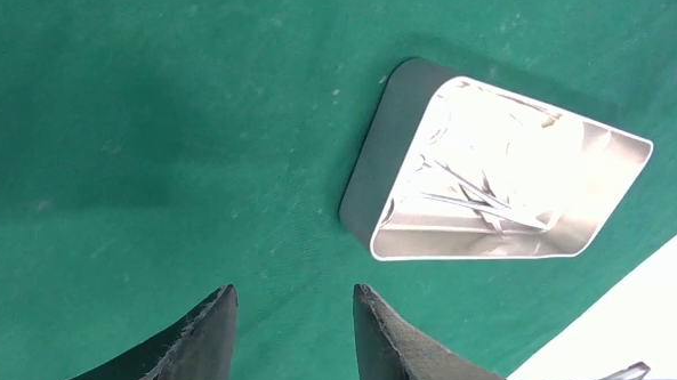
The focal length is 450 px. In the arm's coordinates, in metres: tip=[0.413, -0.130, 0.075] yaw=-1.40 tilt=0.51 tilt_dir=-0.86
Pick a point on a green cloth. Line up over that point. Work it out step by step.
Green cloth: pixel (161, 98)
Where the gripper would land: (241, 206)
Offset right in the picture ≈ -0.025 m
Offset up in the picture ≈ 0.051 m
Picture right, in the arm's axes = (cos(yaw), sin(yaw)) = (cos(-1.40), sin(-1.40)) = (0.170, -0.985)
Picture up, in the arm's axes = (-sin(yaw), cos(yaw)) = (0.985, 0.170)
Move = offset right × picture right + offset up × picture up = -0.025 × (0.170, -0.985) + 0.051 × (0.985, 0.170) = (0.046, 0.033) m
New position = tip + move = (0.413, -0.130) + (0.046, 0.033) = (0.459, -0.097) m
Length of the move = √(0.046² + 0.033²) = 0.057 m
Already lined up (within 0.02 m)? 0.057 ≥ 0.02, so no
